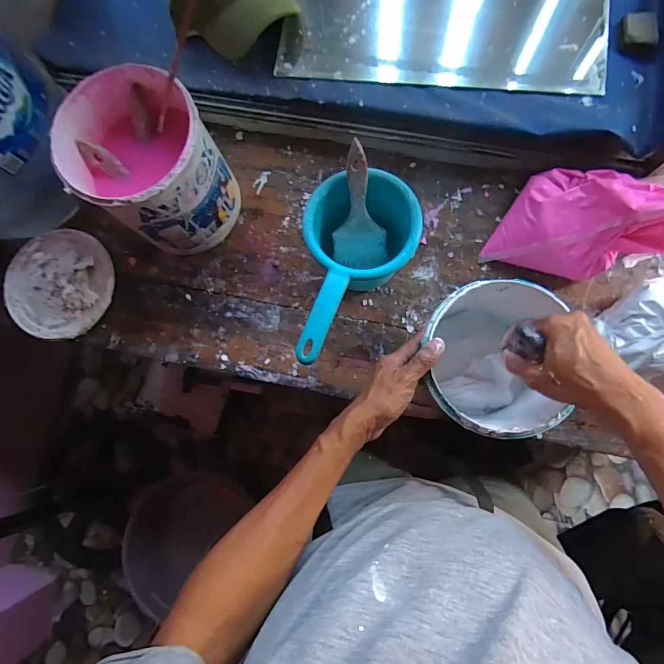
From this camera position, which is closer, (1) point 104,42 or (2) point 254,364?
(2) point 254,364

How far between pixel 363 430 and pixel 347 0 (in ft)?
2.261

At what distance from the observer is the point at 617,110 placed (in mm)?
561

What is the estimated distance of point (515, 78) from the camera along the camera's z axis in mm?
1034

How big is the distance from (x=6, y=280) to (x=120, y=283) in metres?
0.212

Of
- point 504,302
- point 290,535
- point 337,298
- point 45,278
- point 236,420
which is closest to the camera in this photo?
point 290,535

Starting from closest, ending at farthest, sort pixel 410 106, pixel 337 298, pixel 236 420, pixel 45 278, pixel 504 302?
pixel 337 298 → pixel 504 302 → pixel 410 106 → pixel 45 278 → pixel 236 420

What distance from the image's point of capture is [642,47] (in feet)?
1.973

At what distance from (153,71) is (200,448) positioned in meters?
1.136

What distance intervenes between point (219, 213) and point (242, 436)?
915 millimetres

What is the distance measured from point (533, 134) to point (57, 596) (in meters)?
1.798

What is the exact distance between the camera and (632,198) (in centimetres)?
49.3

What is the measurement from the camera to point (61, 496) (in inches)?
52.40

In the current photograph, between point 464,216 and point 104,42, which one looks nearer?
point 464,216

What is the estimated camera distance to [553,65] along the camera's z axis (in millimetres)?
969

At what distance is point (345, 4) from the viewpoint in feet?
2.133

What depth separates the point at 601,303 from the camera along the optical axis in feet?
1.906

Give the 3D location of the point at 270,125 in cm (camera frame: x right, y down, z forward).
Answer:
(-10.2, -34.3, 66.1)

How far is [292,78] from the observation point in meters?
0.641

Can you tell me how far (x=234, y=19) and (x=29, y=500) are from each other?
144.6cm

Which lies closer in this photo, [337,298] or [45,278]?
[337,298]

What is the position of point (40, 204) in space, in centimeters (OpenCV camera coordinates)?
(-55.3, -24.2, 75.0)

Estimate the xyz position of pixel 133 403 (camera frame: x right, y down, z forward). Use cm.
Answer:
(-69.5, 24.9, 138.4)
